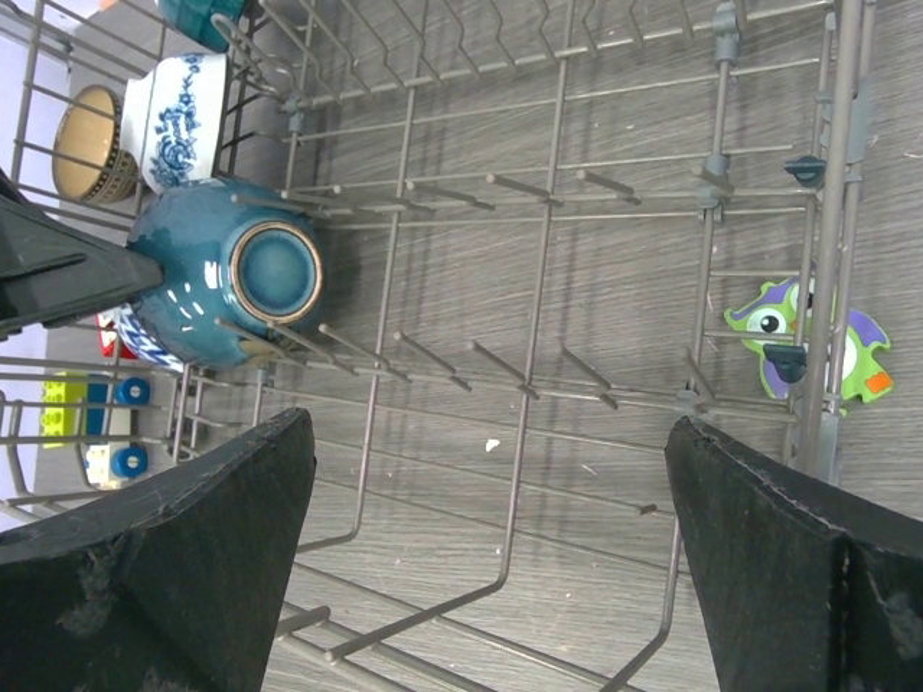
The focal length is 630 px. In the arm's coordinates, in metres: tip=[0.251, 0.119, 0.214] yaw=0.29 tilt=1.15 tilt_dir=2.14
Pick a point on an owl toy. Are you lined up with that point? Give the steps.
Owl toy: pixel (766, 316)
Spot straight below the gripper: (702, 453)
Gap right in the picture ≈ 0.039 m
Gap up in the picture ≈ 0.063 m
Picture right, in the arm's axes = (cos(yaw), sin(yaw)) = (cos(0.29), sin(0.29)) = (0.958, 0.286)
Picture up, in the arm's axes = (-sin(yaw), cos(yaw)) = (-0.286, 0.958)
Move = gap right × picture right + gap up × picture up = 0.039 × (0.958, 0.286) + 0.063 × (-0.286, 0.958) = (0.019, 0.072) m
Target = tip + move = (0.251, 0.119) + (0.019, 0.072) = (0.270, 0.191) m
Distance to move = √(0.019² + 0.072²) = 0.074 m
Lined up (within 0.02 m)? 0.074 ≥ 0.02, so no
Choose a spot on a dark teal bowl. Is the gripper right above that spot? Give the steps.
Dark teal bowl: pixel (235, 251)
Spot straight below the gripper: (702, 453)
Gap right in the picture ≈ -0.220 m
Gap up in the picture ≈ 0.114 m
Picture right, in the arm's axes = (cos(yaw), sin(yaw)) = (cos(0.29), sin(0.29)) = (0.958, 0.286)
Picture up, in the arm's axes = (-sin(yaw), cos(yaw)) = (-0.286, 0.958)
Move = gap right × picture right + gap up × picture up = -0.220 × (0.958, 0.286) + 0.114 × (-0.286, 0.958) = (-0.243, 0.046) m
Target = tip + move = (0.251, 0.119) + (-0.243, 0.046) = (0.008, 0.165) m
Distance to move = √((-0.243)² + 0.046²) = 0.247 m
Lined up (within 0.02 m)? 0.247 ≥ 0.02, so no
